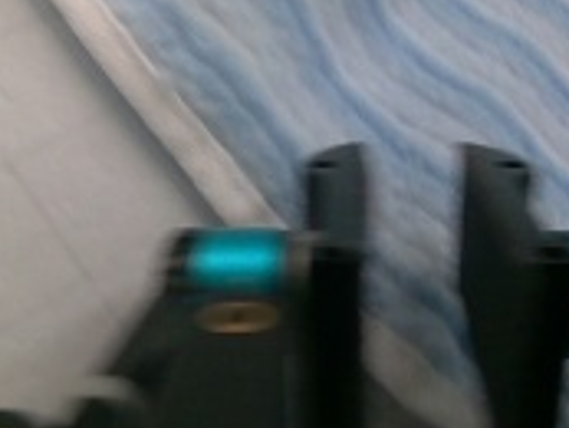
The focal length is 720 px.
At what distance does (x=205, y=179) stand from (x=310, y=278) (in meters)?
0.041

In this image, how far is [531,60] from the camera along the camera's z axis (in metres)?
0.137

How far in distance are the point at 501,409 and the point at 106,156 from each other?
0.074m

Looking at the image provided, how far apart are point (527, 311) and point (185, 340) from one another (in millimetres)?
36

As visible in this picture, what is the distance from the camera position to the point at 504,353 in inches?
3.21

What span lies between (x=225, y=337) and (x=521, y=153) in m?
0.073

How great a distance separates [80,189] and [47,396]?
1.29 inches

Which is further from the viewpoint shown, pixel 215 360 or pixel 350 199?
pixel 350 199

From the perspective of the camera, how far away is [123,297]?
110 millimetres

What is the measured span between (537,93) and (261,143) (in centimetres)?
5.7

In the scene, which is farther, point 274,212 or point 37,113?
point 37,113

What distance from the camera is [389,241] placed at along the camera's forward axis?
0.100 metres

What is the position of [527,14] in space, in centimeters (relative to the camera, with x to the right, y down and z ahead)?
(5.2, -4.2, 14.6)

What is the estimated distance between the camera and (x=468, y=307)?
0.092m

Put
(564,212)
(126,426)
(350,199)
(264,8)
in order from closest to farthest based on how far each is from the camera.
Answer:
(126,426) < (350,199) < (564,212) < (264,8)

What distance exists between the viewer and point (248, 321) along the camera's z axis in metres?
0.070

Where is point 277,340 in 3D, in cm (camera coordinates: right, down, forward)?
(0.0, 1.1, 6.6)

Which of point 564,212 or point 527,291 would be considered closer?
point 527,291

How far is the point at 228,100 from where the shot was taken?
0.384ft

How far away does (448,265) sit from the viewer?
0.100 m

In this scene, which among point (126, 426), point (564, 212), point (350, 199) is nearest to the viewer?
point (126, 426)

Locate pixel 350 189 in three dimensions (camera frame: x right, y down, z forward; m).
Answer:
(0.008, -0.003, 0.088)

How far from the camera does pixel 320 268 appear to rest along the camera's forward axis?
0.256 feet
